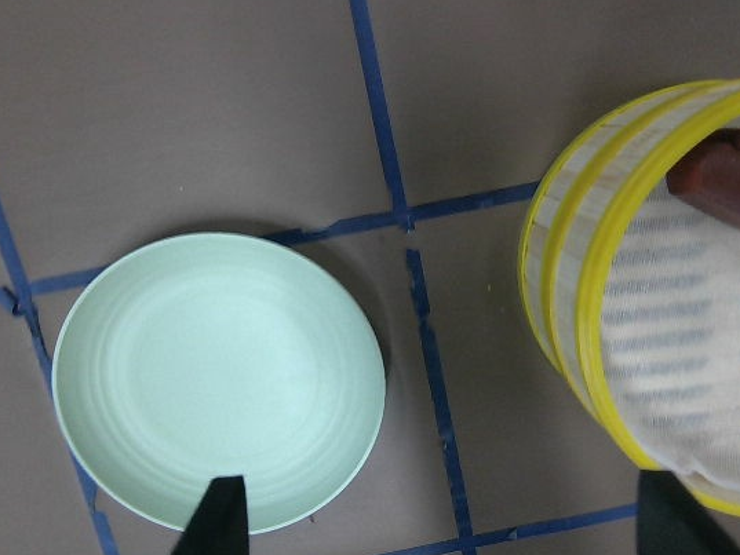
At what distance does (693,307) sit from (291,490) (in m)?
0.268

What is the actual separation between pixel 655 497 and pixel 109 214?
13.92 inches

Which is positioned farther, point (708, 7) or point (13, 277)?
point (13, 277)

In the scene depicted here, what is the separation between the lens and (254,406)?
0.420 meters

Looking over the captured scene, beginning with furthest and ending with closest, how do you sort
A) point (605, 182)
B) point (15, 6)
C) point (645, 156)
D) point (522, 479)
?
point (522, 479) → point (15, 6) → point (605, 182) → point (645, 156)

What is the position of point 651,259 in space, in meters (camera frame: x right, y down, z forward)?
(0.142, -0.009, 0.318)

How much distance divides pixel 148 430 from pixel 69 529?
97mm

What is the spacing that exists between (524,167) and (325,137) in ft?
0.408

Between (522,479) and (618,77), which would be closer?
(618,77)

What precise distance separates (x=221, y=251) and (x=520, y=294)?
0.624 ft

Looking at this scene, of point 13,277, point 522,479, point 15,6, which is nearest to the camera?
point 15,6

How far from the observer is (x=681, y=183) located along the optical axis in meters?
0.297

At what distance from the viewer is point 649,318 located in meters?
0.326

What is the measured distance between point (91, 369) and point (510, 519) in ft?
0.970

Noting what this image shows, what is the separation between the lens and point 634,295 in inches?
12.70

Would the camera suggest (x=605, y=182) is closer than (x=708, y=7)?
Yes

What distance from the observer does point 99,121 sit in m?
0.388

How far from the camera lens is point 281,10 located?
0.375m

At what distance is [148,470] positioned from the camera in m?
0.420

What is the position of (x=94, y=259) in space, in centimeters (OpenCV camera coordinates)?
(-17.2, -1.1, 40.4)

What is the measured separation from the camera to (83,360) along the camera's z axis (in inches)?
15.76

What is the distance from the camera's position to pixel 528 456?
0.435 meters

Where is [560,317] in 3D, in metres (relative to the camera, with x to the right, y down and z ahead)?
(0.097, 0.020, 0.324)
